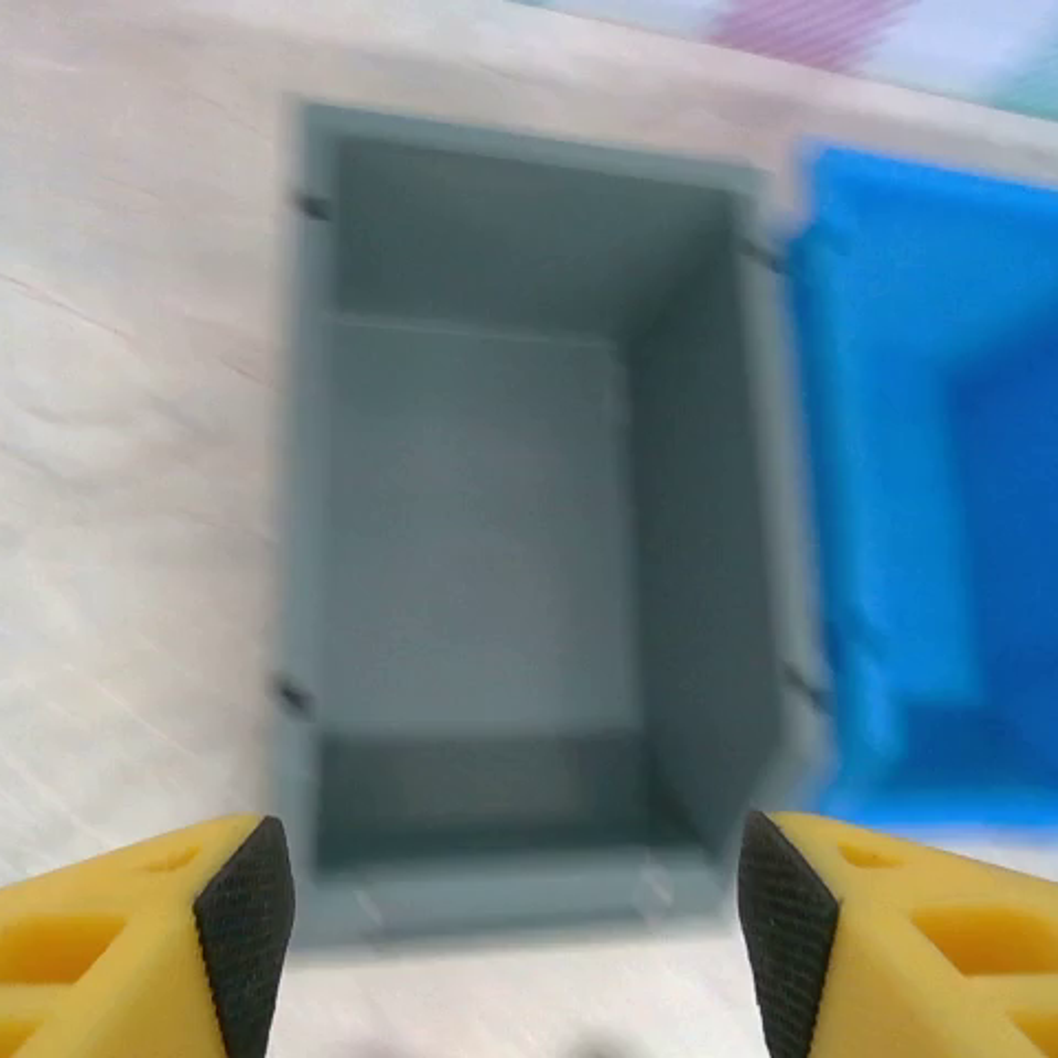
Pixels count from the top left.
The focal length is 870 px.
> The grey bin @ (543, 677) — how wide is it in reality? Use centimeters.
About 14.1 cm
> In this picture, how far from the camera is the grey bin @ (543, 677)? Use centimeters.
About 34.3 cm
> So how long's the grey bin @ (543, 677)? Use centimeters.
About 24.5 cm
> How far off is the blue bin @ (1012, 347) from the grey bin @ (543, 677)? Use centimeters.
About 25.2 cm
